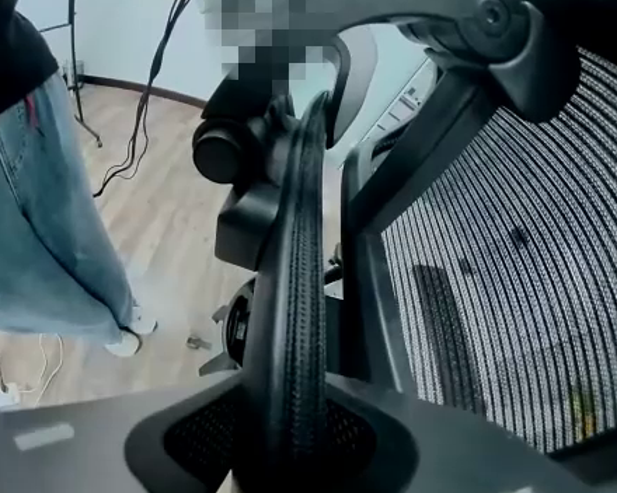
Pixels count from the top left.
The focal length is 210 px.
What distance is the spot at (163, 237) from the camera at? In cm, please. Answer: 97.7 cm.
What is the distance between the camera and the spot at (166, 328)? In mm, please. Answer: Looks like 774 mm.
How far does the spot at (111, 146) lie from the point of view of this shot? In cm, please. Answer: Roughly 106.8 cm from the viewpoint.
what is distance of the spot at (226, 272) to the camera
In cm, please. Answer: 108.1 cm or so.
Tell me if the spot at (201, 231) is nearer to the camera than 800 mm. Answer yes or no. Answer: no
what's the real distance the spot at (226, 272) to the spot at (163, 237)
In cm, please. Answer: Approximately 39.9 cm.
